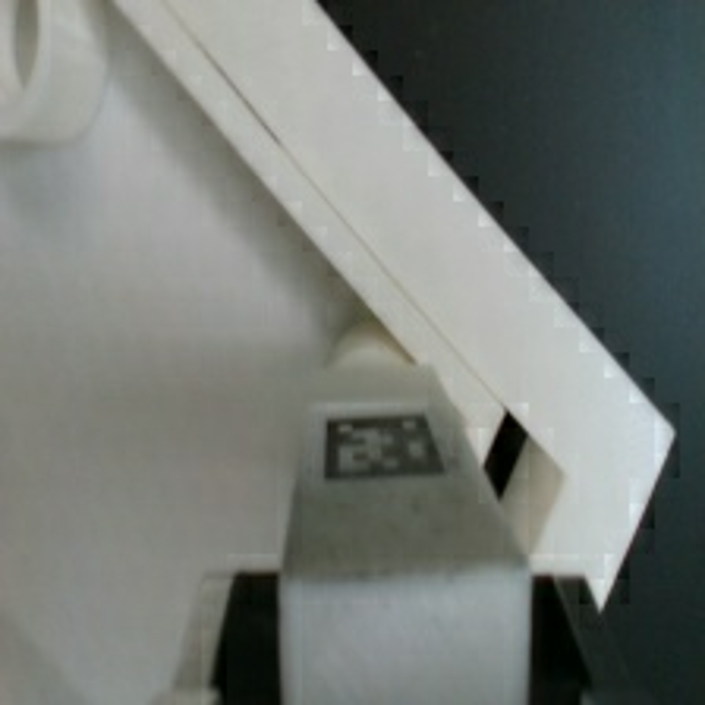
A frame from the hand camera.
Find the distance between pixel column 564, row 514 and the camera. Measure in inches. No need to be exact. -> 5 in
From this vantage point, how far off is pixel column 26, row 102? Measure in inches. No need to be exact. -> 5 in
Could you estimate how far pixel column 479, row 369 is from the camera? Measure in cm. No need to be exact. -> 12 cm
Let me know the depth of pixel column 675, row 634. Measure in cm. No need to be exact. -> 16 cm
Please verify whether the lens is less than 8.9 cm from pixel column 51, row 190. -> no
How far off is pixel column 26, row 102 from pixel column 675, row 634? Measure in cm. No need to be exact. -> 21 cm
